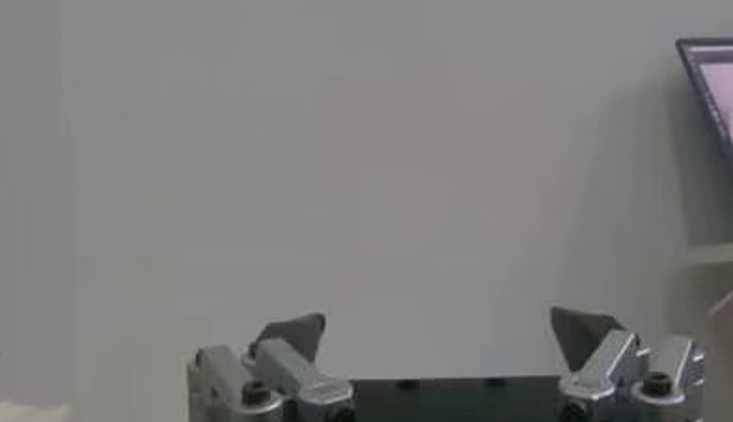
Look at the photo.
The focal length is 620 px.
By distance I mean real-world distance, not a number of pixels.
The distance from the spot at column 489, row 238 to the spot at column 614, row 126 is 19.8 cm.
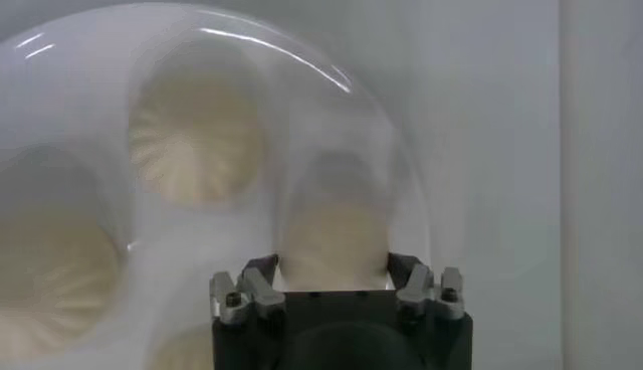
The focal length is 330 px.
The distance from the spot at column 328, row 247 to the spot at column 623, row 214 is 29.5 cm.
